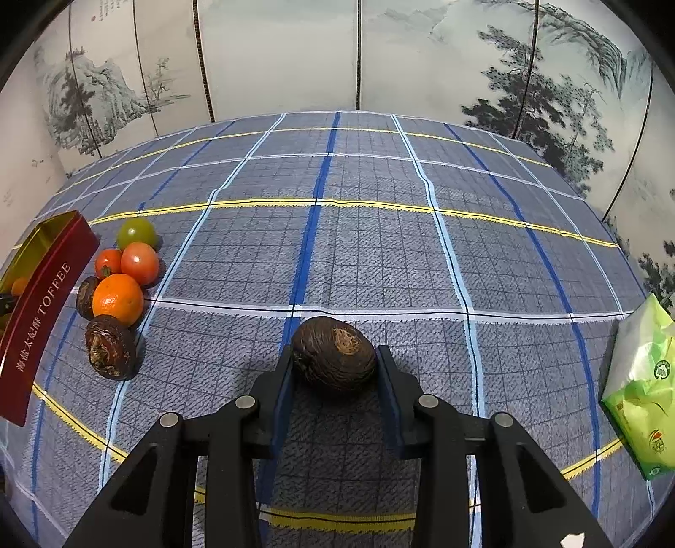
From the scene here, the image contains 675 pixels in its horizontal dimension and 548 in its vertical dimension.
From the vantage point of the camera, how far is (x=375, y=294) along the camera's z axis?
0.507 ft

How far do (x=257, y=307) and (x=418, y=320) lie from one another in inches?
3.74

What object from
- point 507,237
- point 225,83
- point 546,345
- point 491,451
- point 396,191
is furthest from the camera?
point 225,83

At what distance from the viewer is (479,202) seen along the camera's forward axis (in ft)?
0.728

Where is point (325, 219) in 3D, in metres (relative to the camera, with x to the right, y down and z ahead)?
(-0.008, -0.052, 0.199)

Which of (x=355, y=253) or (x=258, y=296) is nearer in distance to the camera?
(x=258, y=296)

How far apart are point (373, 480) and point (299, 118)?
495 millimetres

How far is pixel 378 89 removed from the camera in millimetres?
601

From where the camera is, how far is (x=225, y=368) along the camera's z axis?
0.414 ft

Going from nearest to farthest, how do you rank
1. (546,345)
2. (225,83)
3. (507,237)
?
(546,345) < (507,237) < (225,83)

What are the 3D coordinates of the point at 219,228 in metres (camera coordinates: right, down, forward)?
(-0.097, -0.048, 0.198)

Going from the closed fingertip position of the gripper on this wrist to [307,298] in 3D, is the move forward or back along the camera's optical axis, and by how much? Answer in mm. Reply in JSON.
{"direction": "forward", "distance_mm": 23}

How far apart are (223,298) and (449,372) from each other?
140 mm

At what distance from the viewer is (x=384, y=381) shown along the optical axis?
0.093 metres

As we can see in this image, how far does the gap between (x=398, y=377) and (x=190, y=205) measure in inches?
9.56

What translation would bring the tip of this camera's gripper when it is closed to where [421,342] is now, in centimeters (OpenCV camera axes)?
(4.6, -0.6, 0.5)

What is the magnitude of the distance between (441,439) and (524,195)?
12.41 inches

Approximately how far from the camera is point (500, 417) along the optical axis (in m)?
0.064

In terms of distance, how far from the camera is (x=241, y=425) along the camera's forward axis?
67 millimetres

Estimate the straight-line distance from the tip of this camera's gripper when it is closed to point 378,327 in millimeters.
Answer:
29

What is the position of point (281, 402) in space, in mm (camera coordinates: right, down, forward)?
(-18, 40, 81)

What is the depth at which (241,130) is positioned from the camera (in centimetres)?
37.0

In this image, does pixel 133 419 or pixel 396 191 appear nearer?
pixel 133 419

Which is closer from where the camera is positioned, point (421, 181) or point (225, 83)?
point (421, 181)

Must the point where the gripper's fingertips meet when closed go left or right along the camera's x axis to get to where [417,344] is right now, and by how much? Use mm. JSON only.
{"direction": "right", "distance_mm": 43}

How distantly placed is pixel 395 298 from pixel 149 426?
0.539 feet

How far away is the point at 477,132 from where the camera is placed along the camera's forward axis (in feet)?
1.291
